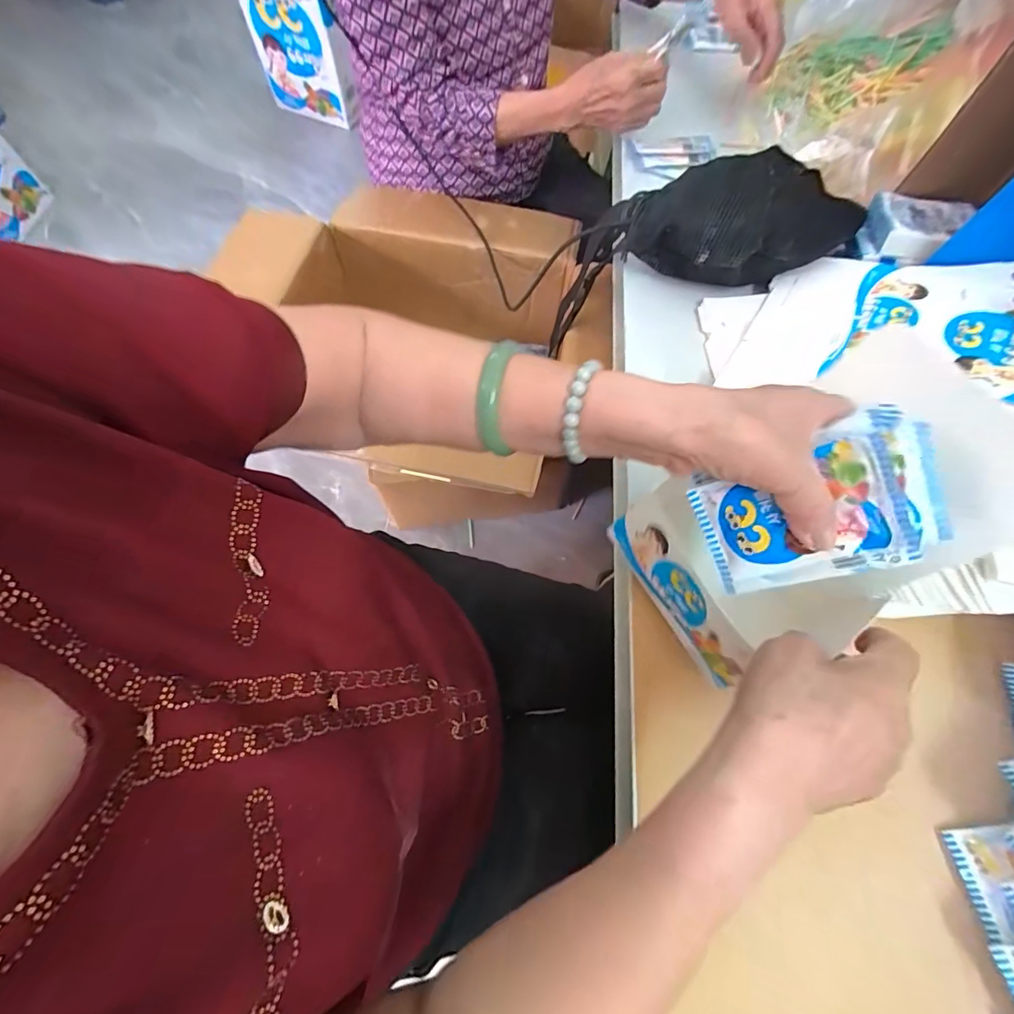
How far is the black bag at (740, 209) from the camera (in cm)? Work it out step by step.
Endpoints: (579, 260), (866, 210)
True size ≈ 30.1 cm
Apparent size = √((866 − 579)² + (260 − 210)²) = 291 px
Focal length ≈ 460 px
Depth = focal length × true size ÷ apparent size = 460 × 30.1 ÷ 291 = 47.6 cm
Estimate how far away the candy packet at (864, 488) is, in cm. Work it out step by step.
Endpoints: (696, 520), (936, 472)
True size ≈ 14.3 cm
Apparent size = √((936 − 696)² + (520 − 472)²) = 245 px
Depth = focal length × true size ÷ apparent size = 460 × 14.3 ÷ 245 = 26.8 cm
